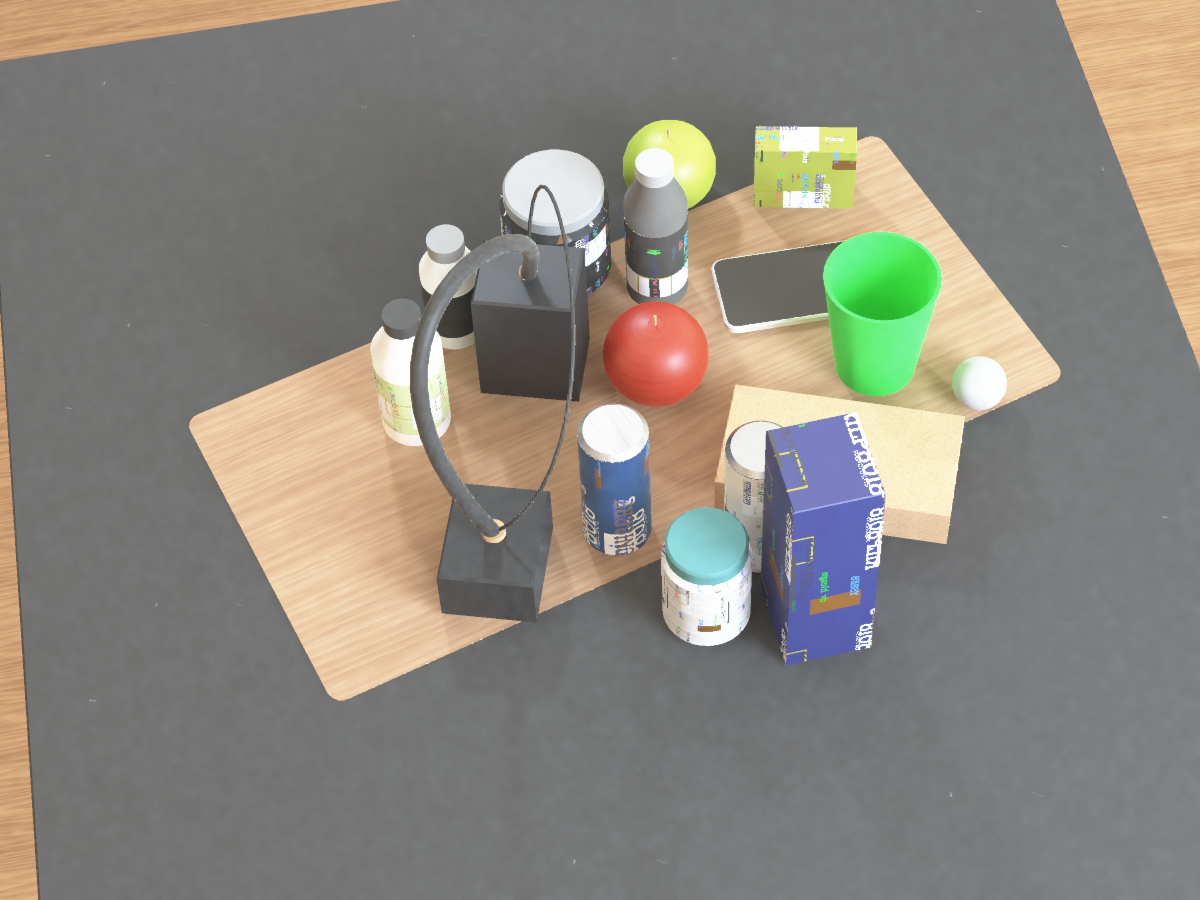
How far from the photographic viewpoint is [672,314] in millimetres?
2108

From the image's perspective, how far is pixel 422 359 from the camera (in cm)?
183.8

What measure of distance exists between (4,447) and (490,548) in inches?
55.83

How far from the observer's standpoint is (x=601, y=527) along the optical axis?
6.680ft

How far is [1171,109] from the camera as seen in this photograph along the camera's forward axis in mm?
3532

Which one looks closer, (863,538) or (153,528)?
(863,538)

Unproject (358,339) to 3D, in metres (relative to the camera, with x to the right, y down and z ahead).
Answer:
(-0.198, -0.091, 2.200)

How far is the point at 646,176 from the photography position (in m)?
2.091

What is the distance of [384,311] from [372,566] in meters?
0.198

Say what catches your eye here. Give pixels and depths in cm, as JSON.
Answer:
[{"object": "can", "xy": [615, 479], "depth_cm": 197.9}, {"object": "jar", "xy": [706, 576], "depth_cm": 194.1}]

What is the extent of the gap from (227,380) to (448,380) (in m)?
0.180

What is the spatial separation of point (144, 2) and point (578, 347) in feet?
5.865

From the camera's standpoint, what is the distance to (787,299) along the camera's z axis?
7.213ft

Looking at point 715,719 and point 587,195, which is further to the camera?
point 587,195

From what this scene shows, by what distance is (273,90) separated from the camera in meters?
2.364

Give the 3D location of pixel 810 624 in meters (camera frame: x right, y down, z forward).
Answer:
(0.155, 0.128, 1.967)

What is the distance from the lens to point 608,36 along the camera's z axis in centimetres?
238.9

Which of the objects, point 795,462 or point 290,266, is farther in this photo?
point 290,266
